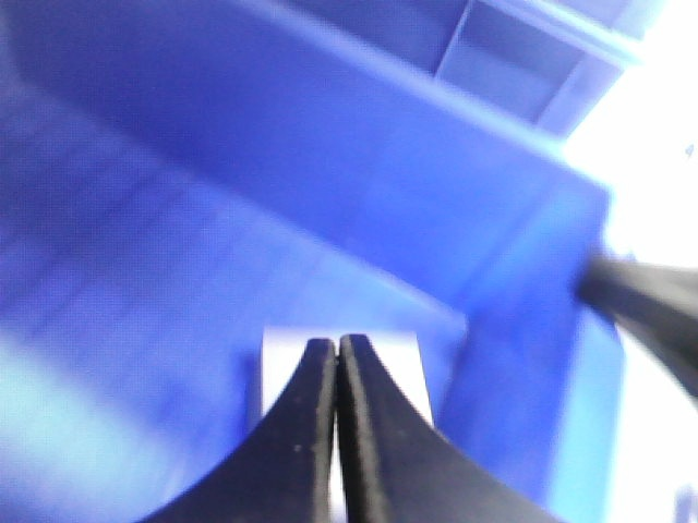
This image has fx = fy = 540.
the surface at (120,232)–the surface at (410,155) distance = 0.22 meters.
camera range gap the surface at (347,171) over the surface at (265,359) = 0.11 meters.
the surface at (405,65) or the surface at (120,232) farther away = The surface at (405,65).
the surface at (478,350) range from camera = 0.37 meters.
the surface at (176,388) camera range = 0.35 meters.
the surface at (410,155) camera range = 0.36 meters.
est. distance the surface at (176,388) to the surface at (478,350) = 0.20 meters.
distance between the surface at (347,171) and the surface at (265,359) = 0.16 meters.
